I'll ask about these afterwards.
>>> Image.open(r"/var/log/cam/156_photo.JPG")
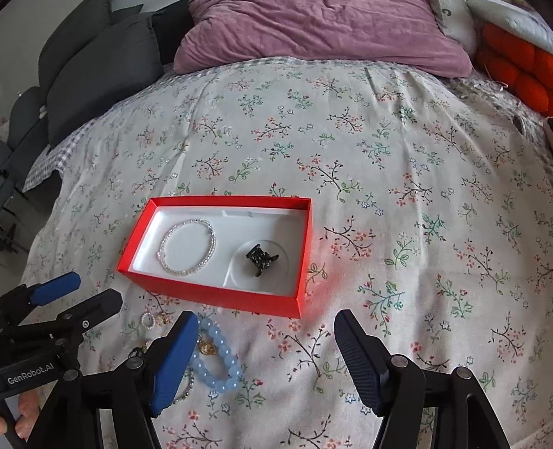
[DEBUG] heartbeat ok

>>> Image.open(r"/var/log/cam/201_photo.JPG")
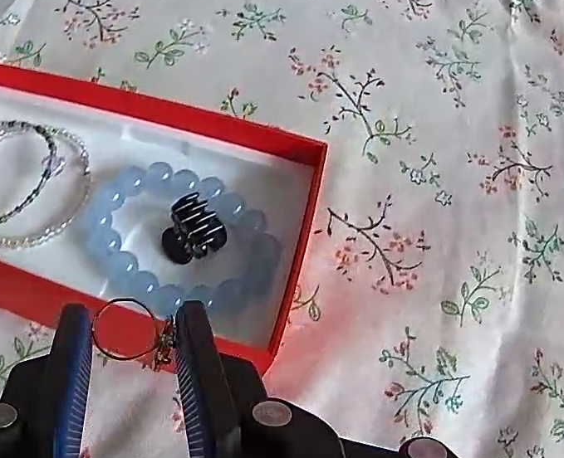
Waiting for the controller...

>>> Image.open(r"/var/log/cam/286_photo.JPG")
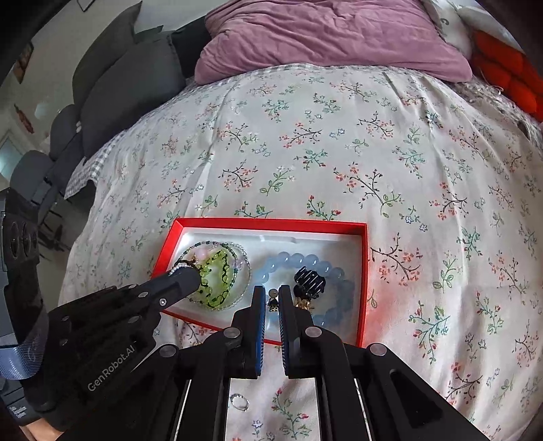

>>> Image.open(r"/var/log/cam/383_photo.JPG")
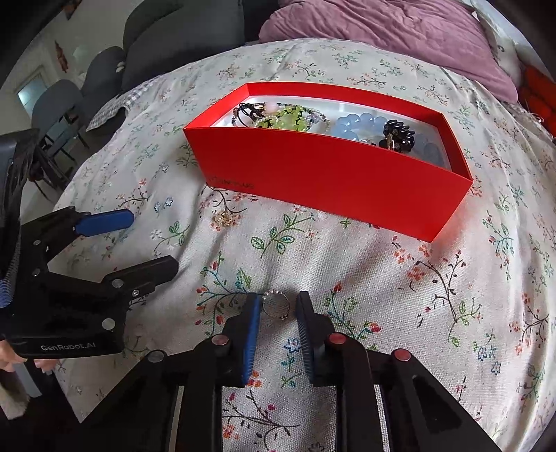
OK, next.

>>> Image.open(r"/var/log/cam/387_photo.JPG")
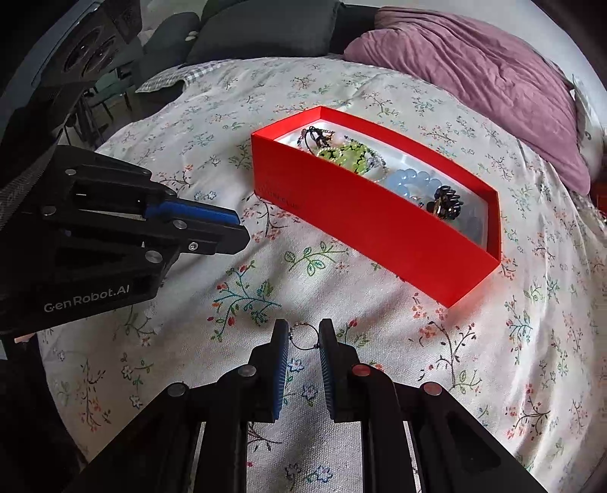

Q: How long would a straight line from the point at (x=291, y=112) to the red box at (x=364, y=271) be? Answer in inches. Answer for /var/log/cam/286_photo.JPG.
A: Roughly 10.6 inches.
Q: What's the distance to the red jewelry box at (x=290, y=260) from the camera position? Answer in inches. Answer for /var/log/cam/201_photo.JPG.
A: Roughly 7.5 inches.
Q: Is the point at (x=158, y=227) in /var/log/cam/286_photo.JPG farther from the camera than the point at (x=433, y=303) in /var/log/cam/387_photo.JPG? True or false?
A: True.
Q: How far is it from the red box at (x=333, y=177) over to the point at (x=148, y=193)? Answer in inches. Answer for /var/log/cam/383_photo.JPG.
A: Roughly 6.6 inches.
